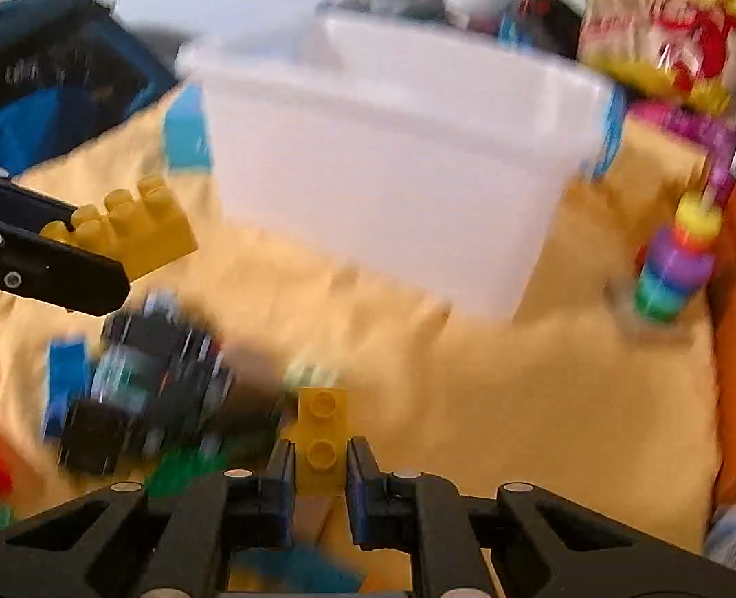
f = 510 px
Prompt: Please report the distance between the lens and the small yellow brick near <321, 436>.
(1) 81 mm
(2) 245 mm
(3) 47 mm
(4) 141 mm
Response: (4)

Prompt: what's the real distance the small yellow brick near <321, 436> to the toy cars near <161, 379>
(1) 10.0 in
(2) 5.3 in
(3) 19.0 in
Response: (2)

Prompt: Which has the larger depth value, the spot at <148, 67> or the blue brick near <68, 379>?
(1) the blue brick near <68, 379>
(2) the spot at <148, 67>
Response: (2)

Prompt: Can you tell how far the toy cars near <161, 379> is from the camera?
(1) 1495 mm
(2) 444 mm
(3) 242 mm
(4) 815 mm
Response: (3)

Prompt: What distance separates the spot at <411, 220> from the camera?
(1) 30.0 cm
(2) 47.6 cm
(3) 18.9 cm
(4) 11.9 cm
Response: (1)

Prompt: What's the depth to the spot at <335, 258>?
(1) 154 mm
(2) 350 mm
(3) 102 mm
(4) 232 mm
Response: (2)

